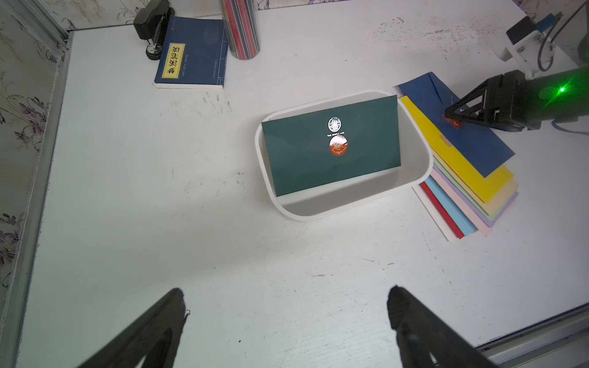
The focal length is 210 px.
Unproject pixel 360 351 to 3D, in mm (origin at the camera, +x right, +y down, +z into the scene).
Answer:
(89, 204, 264)

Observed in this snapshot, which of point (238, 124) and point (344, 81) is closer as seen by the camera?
point (238, 124)

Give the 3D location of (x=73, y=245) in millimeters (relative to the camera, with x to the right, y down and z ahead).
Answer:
(-311, 86, 294)

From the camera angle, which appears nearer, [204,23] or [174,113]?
[174,113]

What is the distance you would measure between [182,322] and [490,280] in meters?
0.406

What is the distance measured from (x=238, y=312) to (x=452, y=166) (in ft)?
1.358

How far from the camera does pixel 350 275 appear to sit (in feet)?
0.968

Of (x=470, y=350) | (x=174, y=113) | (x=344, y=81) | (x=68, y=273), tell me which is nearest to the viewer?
(x=470, y=350)

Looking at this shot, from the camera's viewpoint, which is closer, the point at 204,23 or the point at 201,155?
the point at 201,155

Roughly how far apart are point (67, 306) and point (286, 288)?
286 millimetres

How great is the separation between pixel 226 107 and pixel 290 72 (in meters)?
0.152

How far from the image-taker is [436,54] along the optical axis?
1.553 feet

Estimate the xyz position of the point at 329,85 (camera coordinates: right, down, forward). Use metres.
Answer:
(0.079, -0.184, 0.423)

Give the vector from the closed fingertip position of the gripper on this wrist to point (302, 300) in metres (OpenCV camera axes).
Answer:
(0.015, 0.102, 0.186)

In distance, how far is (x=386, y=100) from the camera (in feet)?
1.012

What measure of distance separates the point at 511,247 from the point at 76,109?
0.767m

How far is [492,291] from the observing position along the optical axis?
29.7 centimetres

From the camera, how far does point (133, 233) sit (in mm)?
303

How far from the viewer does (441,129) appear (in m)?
0.394

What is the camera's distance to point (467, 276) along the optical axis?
0.992ft

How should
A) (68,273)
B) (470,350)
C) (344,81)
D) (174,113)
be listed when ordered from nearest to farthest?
(470,350)
(68,273)
(174,113)
(344,81)

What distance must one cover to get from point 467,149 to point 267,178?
1.233 ft

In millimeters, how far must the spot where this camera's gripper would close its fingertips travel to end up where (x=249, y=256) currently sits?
218

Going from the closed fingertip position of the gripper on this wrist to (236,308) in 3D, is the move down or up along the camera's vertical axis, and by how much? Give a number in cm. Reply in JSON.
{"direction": "down", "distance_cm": 10.8}

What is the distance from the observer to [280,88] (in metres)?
0.414

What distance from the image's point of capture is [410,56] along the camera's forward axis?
18.34 inches

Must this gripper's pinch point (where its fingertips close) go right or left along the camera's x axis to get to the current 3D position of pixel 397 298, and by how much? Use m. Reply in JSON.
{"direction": "right", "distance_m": 0.046}
